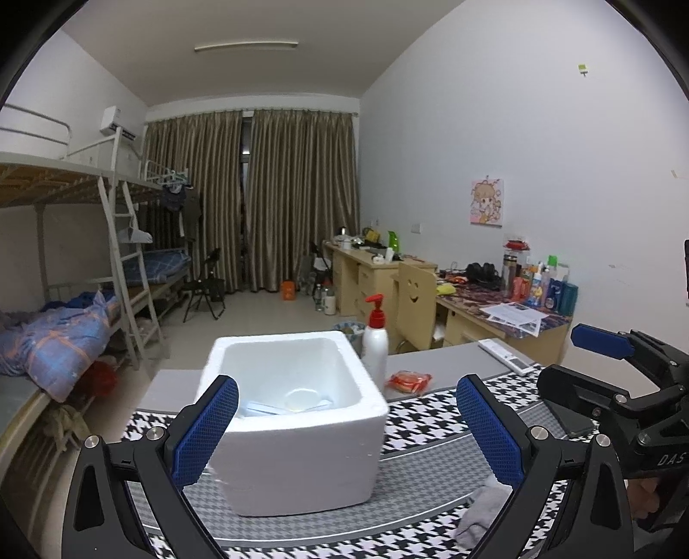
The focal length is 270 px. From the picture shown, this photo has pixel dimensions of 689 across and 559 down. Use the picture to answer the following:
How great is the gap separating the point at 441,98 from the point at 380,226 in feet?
5.79

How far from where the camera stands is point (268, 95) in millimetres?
2982

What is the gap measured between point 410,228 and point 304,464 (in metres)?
2.50

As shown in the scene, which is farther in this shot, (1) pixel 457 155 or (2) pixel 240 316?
(2) pixel 240 316

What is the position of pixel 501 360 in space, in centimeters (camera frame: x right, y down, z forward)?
(39.4, 15.4, 58.0)

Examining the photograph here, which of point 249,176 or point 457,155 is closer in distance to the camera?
point 457,155

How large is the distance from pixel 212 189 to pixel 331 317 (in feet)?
8.20

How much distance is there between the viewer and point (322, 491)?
0.737 feet

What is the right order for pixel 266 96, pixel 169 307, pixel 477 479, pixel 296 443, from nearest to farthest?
1. pixel 296 443
2. pixel 477 479
3. pixel 169 307
4. pixel 266 96

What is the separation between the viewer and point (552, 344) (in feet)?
3.01

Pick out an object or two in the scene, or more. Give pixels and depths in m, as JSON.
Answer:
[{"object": "white foam box", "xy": [296, 434], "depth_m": 0.190}]

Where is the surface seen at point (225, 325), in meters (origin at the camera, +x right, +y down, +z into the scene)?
(-1.270, 0.271, 2.579)

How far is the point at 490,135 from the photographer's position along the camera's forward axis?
1.28 meters

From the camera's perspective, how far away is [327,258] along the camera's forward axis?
3507mm

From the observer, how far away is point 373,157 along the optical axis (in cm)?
312.5

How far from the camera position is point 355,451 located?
21.4 centimetres

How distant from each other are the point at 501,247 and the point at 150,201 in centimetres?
427.7

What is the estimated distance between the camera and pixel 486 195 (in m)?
1.44
